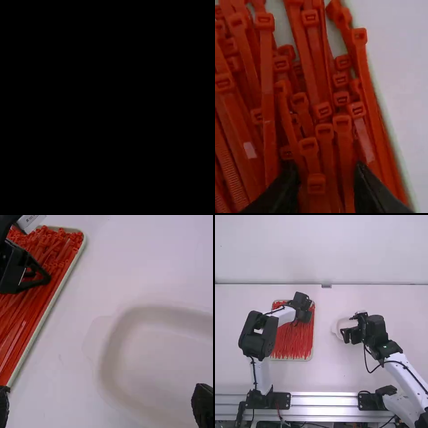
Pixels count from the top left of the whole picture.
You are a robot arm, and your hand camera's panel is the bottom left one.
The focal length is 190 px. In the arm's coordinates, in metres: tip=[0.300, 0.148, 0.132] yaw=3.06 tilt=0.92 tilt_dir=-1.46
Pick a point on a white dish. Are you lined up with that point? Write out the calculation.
White dish: at (173, 361)
Where the gripper would land if lowered straight down: (134, 407)
Offset right in the picture ≈ 0.054 m
Offset up in the picture ≈ 0.054 m
Picture right, in the arm's axes = (cos(yaw), sin(yaw)) = (cos(3.06), sin(3.06)) = (-0.997, 0.082)
Picture up, in the arm's axes = (-sin(yaw), cos(yaw)) = (-0.082, -0.997)
Move = offset right · picture right + offset up · picture up = 0.054 · (-0.997, 0.082) + 0.054 · (-0.082, -0.997) = (-0.058, -0.049) m
New position = tip + move = (0.300, 0.148) + (-0.058, -0.049) = (0.242, 0.099) m
Distance to move = √((-0.058)² + (-0.049)²) = 0.076 m
Lined up (within 0.02 m)? 0.076 ≥ 0.02, so no
